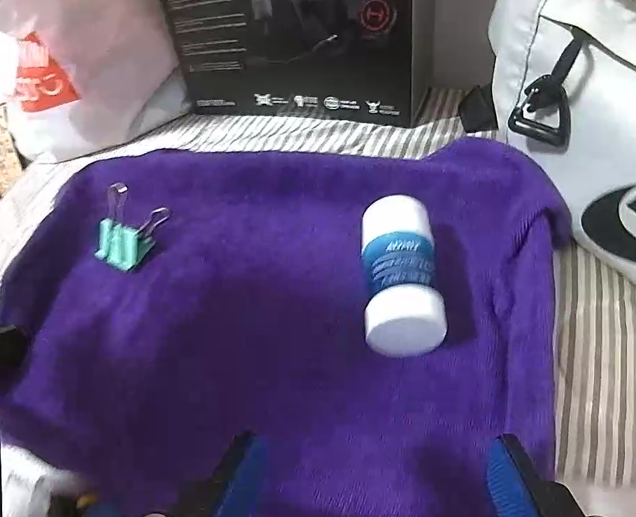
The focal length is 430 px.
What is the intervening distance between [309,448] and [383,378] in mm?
47

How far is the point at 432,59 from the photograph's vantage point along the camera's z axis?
353 mm

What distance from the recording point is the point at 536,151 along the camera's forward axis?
0.696 ft

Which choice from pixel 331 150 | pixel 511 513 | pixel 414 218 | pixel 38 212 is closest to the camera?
pixel 511 513

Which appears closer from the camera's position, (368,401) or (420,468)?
(420,468)

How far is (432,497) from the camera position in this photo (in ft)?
0.50

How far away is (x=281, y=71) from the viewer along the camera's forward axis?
330 mm

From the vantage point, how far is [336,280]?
23.4cm

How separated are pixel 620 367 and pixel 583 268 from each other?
0.220ft

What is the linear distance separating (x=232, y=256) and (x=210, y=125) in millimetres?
181

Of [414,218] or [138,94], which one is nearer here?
[414,218]

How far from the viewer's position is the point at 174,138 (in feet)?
1.25

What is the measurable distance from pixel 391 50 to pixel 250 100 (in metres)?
0.14

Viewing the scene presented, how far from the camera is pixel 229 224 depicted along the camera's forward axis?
0.28 meters

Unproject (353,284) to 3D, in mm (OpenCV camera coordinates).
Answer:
(19, 14, 230)

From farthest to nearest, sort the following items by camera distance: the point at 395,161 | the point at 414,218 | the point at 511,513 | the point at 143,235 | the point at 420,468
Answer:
the point at 143,235 > the point at 395,161 > the point at 414,218 > the point at 420,468 > the point at 511,513

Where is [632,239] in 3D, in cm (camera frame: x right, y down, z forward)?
(16.3, -1.7, 18.2)

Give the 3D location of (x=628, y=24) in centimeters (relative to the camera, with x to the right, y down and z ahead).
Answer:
(14.3, -12.5, 14.8)

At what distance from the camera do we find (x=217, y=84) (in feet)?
1.19

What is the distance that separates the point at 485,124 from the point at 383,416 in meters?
0.25

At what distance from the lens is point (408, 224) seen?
207 mm

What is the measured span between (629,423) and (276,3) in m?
0.35

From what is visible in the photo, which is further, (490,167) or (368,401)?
(490,167)
